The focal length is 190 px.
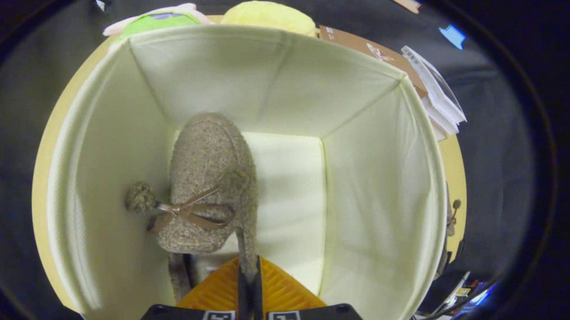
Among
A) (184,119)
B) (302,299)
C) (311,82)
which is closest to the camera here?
(302,299)

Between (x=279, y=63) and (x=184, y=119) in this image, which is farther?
(x=184, y=119)

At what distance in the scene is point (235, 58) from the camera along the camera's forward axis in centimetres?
11.9

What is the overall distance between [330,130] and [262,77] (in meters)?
0.115

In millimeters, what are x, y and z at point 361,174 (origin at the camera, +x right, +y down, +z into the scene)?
(79, 14, 189)

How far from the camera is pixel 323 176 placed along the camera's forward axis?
244 millimetres

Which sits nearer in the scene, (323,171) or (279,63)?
(279,63)

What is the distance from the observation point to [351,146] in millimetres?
203

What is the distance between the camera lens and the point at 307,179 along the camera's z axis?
23.6 cm

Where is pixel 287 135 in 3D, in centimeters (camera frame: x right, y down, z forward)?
(0.3, -3.6, 23.7)

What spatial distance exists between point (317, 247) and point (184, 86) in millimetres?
254

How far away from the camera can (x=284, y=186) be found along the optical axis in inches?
8.80

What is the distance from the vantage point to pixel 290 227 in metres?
0.216

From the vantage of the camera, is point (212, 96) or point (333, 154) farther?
point (333, 154)

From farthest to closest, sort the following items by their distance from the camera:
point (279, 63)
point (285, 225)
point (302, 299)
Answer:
point (285, 225), point (279, 63), point (302, 299)

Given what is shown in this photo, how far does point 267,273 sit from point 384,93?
192 millimetres

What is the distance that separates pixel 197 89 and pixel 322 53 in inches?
4.20

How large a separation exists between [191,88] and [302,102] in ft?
0.331

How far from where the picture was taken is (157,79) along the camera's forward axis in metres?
0.121

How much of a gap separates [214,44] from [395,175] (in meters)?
0.181

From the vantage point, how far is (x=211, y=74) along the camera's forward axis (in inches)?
5.18

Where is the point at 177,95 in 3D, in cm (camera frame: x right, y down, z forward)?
(-9.3, -7.1, 14.7)

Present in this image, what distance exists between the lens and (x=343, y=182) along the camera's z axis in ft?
0.703
